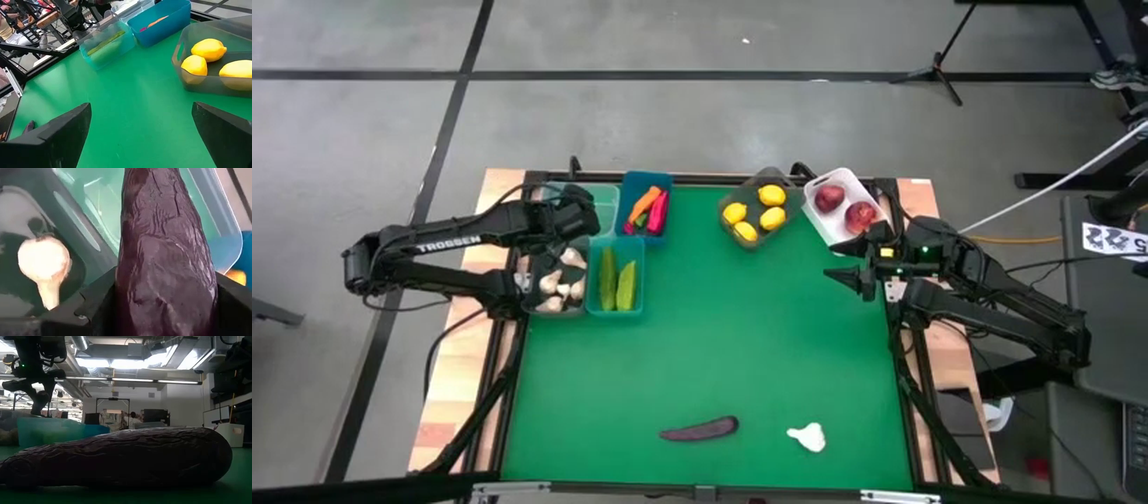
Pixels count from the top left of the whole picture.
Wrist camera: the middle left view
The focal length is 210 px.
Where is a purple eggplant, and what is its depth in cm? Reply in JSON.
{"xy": [163, 243], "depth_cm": 7.7}
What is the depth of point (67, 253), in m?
0.19
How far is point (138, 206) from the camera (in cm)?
8.7
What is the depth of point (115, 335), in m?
0.08
